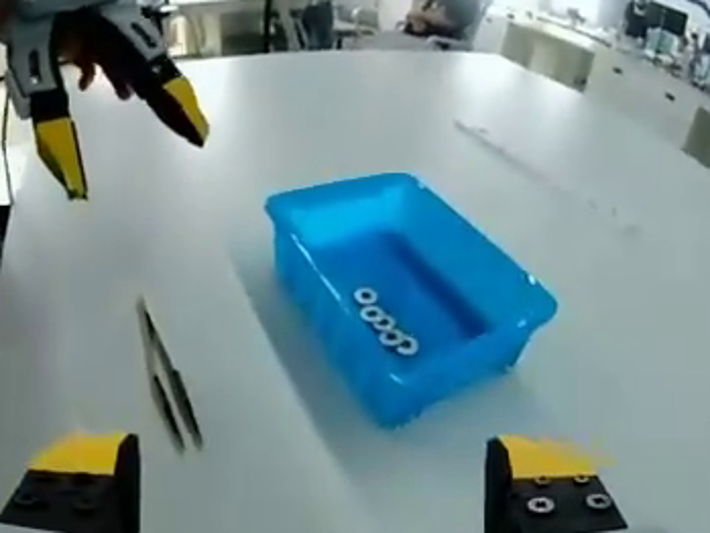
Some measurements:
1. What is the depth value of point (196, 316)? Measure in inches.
10.5 in
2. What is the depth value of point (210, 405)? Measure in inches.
8.6 in
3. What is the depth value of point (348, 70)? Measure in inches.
30.4 in
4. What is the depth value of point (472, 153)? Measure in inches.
20.3 in
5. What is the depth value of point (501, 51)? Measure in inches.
106.9 in
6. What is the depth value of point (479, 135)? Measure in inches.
22.4 in
